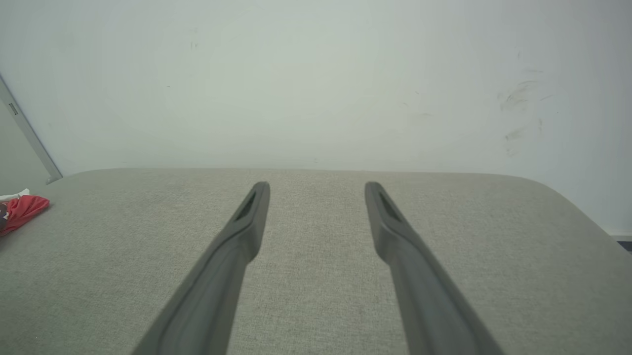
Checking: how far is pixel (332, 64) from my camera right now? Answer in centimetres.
53

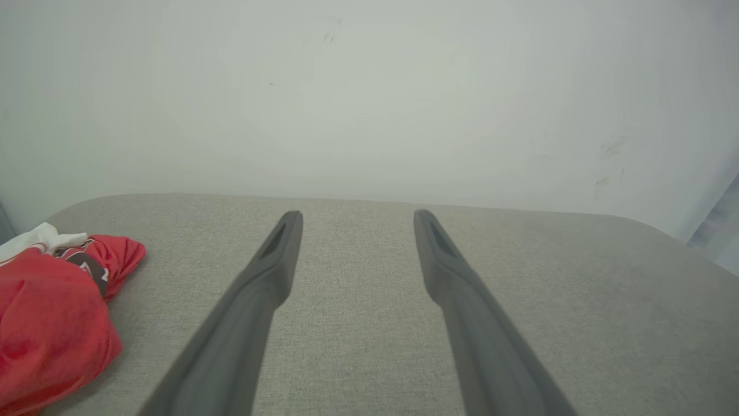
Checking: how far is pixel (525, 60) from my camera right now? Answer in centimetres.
57

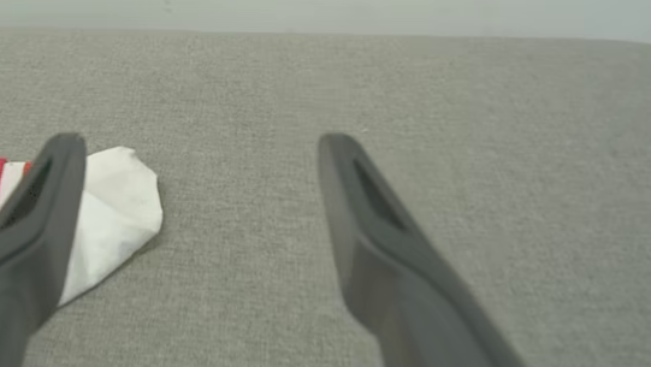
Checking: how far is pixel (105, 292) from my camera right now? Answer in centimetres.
25

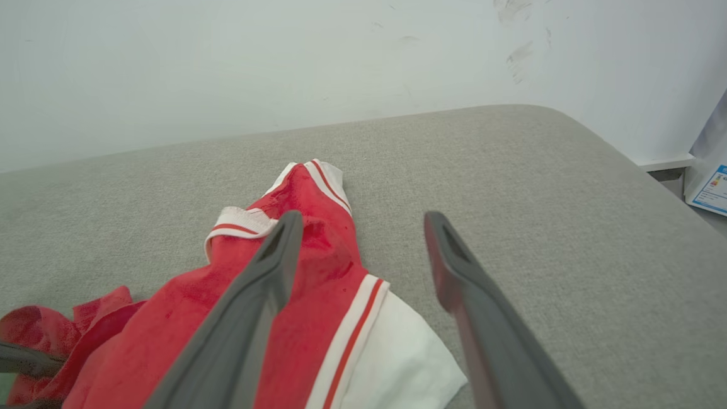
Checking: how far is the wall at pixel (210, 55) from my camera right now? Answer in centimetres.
52

